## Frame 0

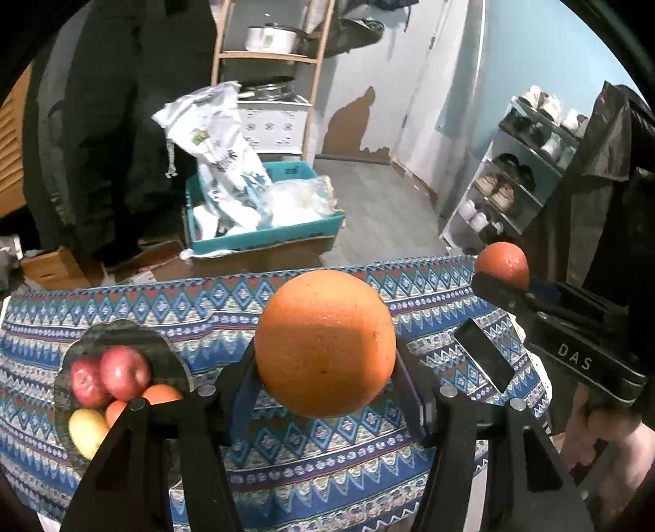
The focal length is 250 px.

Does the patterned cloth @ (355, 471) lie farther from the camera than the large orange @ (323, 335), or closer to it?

Farther

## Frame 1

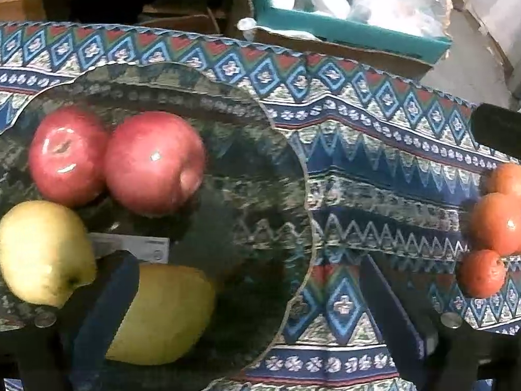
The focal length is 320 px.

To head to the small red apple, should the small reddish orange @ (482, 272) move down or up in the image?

Up

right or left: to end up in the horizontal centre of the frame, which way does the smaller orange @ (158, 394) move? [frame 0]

Right

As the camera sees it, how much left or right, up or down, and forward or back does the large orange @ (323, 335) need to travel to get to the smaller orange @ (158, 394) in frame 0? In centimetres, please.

18.6cm left, 11.2cm down, 13.0cm forward

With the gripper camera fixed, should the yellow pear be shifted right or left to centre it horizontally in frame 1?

Right

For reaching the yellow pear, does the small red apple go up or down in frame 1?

Down

